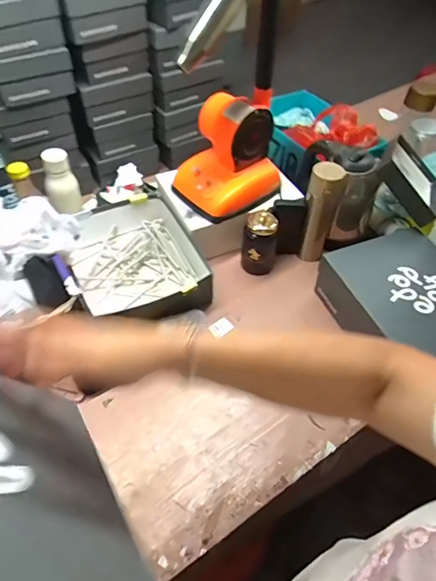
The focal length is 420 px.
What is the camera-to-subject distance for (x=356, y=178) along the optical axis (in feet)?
3.04

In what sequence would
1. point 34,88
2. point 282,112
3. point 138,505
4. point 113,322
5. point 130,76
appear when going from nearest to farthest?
point 113,322, point 138,505, point 34,88, point 130,76, point 282,112

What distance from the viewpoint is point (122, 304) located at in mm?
885

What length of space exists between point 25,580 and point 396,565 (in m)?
0.25

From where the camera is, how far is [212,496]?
67.0cm

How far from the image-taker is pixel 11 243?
79.3cm

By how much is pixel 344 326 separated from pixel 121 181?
67.8 centimetres

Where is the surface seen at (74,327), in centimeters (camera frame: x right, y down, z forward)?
(-12.0, 3.1, 35.2)

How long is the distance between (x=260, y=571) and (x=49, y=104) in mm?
1077

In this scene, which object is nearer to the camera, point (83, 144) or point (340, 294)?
point (340, 294)

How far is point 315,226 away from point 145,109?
1.722 feet

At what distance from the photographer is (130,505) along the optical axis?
0.67 metres

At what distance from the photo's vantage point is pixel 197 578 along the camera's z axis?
0.81 m

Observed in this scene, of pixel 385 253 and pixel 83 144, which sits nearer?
pixel 385 253

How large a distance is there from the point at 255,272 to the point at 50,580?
2.442 ft

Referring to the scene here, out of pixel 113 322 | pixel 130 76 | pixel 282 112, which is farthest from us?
pixel 282 112

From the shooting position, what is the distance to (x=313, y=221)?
937 millimetres

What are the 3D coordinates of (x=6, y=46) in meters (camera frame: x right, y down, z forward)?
(-0.412, -0.475, 0.820)

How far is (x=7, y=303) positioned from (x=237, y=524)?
553 mm

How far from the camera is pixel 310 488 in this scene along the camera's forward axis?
0.81 m

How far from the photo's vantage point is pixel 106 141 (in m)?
1.08

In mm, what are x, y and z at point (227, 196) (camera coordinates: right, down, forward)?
(22, -214, 965)

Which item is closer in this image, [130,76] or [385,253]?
[385,253]
